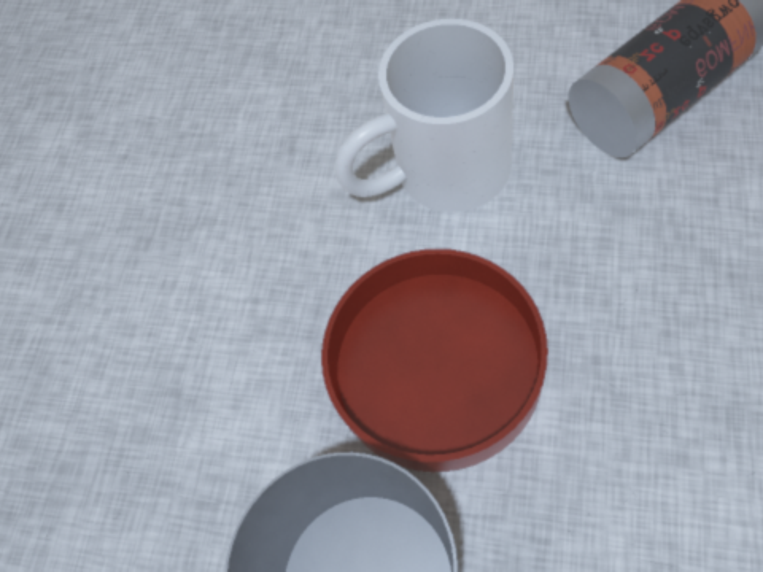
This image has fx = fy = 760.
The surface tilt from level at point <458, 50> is 90°.
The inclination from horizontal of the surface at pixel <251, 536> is 89°.
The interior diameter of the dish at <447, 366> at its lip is 4.4 inches.
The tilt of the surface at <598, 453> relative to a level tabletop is 0°.
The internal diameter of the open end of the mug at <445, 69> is 2.5 inches.
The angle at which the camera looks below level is 63°.
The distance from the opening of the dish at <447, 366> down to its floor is 1.0 inches.
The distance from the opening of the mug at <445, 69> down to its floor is 3.1 inches.
